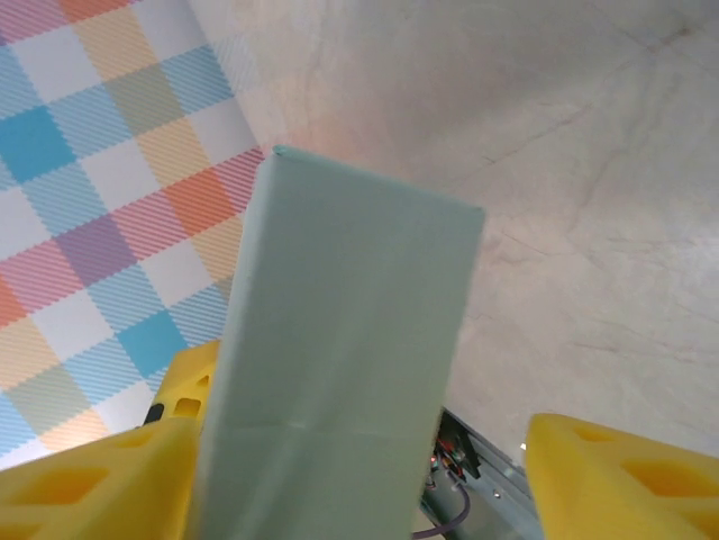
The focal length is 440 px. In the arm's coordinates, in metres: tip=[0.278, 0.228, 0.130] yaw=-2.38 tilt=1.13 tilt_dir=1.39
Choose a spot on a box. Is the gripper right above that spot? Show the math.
Box: at (337, 360)
Where the gripper would land: right of the image
Offset right in the image ≈ -0.010 m
Offset up in the image ≈ 0.021 m
Image right, in the arm's axes = (cos(yaw), sin(yaw)) = (cos(-2.38), sin(-2.38)) = (-0.724, -0.690)
Image up, in the arm's axes = (-sin(yaw), cos(yaw)) = (0.690, -0.724)
Move = offset right × image right + offset up × image up = -0.010 × (-0.724, -0.690) + 0.021 × (0.690, -0.724) = (0.022, -0.008) m
New position = tip + move = (0.278, 0.228) + (0.022, -0.008) = (0.300, 0.220) m
Length of the move = √(0.022² + (-0.008)²) = 0.023 m
Lined up (within 0.02 m)? 0.023 ≥ 0.02, so no
